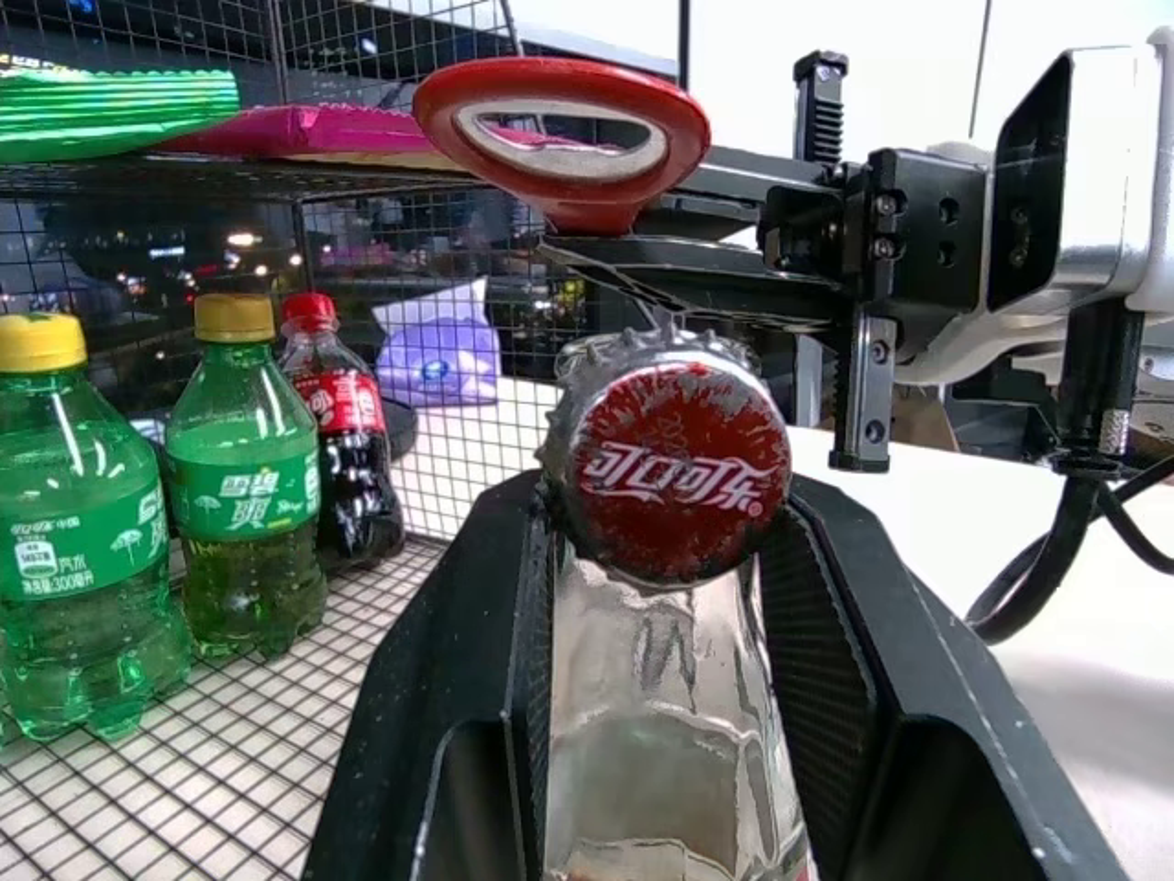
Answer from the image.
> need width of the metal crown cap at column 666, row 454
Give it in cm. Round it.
3 cm.
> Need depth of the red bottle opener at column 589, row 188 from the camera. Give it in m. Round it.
0.12 m.
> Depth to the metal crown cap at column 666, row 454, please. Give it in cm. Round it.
8 cm.
